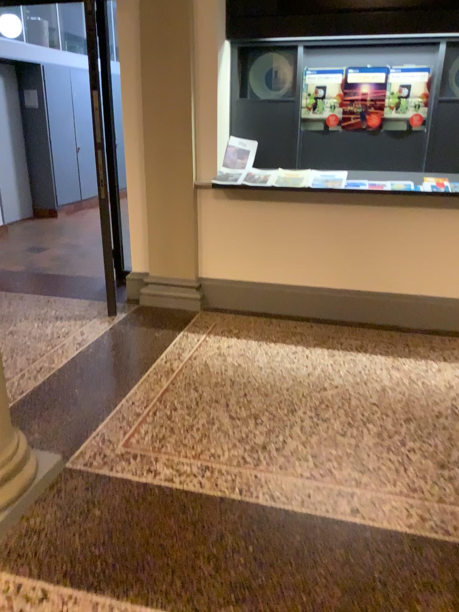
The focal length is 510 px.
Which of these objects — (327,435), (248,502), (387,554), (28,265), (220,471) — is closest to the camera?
(387,554)

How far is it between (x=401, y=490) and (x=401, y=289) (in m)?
1.92

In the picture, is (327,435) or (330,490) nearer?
(330,490)

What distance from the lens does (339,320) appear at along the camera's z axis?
381cm

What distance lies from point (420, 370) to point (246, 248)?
158cm

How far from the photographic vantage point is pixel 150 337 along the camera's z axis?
136 inches

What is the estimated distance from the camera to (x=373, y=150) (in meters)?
3.76

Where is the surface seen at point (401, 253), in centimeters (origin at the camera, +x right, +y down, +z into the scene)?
(123, -33, 362)

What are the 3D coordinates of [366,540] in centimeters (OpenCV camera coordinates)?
(49, 86, 181)

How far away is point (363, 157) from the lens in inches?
149

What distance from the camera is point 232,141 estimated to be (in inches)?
154

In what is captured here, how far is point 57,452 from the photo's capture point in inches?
88.6

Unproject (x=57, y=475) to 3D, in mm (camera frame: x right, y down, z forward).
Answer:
(-709, 731, 2105)

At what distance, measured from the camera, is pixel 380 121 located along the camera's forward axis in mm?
3678

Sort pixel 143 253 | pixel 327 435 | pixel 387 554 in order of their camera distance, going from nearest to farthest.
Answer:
1. pixel 387 554
2. pixel 327 435
3. pixel 143 253

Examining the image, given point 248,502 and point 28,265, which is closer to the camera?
point 248,502

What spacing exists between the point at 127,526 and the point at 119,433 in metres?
0.59

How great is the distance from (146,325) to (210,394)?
109cm

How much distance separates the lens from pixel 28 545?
5.85 feet

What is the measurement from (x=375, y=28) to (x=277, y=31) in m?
0.68

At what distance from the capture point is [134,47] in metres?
3.58

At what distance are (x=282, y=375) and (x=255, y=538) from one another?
124 centimetres

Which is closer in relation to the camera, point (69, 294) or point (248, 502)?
point (248, 502)
